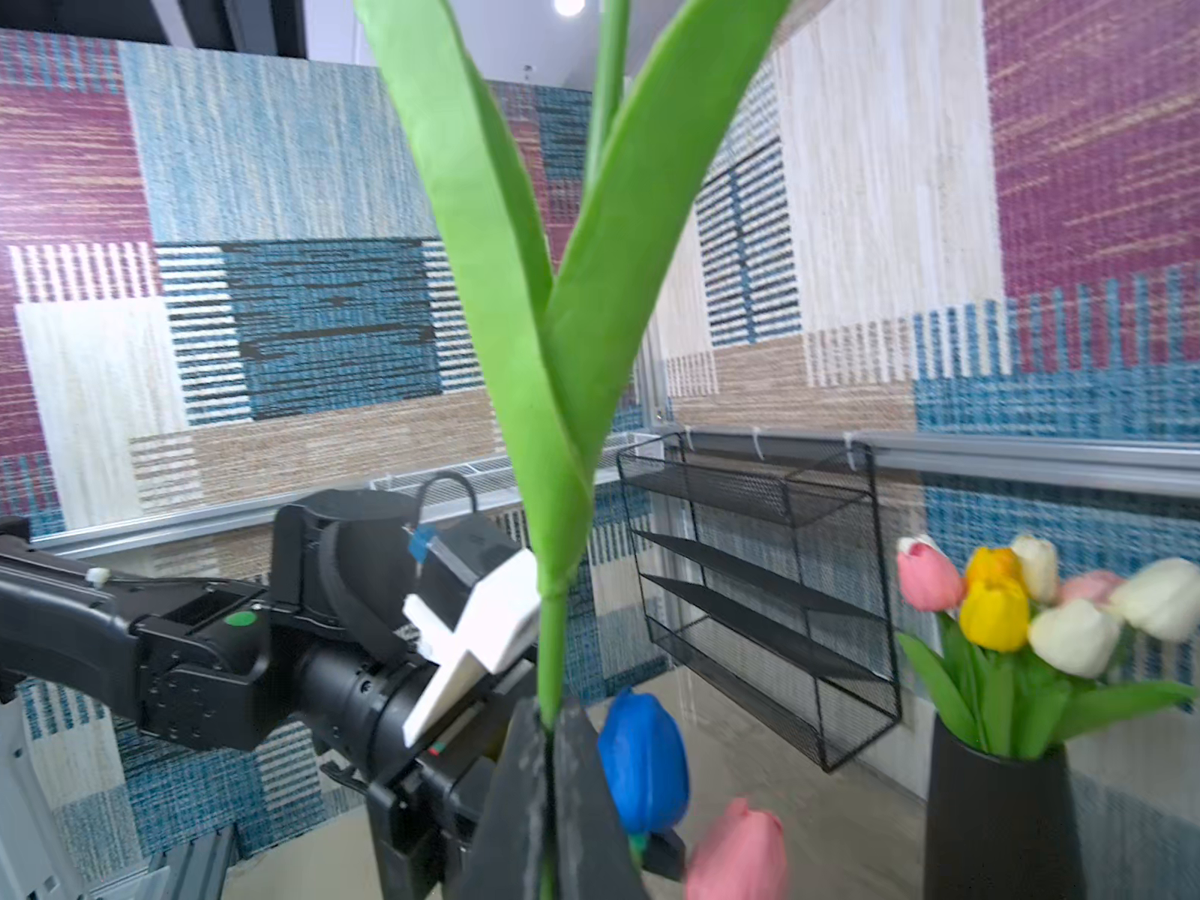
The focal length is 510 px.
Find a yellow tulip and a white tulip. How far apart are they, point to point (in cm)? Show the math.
Yellow tulip: at (998, 604), depth ≈ 31.8 cm
White tulip: at (1073, 635), depth ≈ 29.5 cm
Offset in the image plane ≈ 2.5 cm
Depth offset = 31.8 - 29.5 = 2.3 cm
Total distance = √(offset in the image plane² + depth offset²) = √(2.5² + 2.3²) = 3.4 cm
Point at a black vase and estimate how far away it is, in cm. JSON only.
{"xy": [1003, 845], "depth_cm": 33.9}
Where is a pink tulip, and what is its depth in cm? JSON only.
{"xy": [933, 586], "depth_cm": 35.5}
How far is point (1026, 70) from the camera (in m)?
0.389
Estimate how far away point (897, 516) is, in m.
0.561
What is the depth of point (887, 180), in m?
0.496
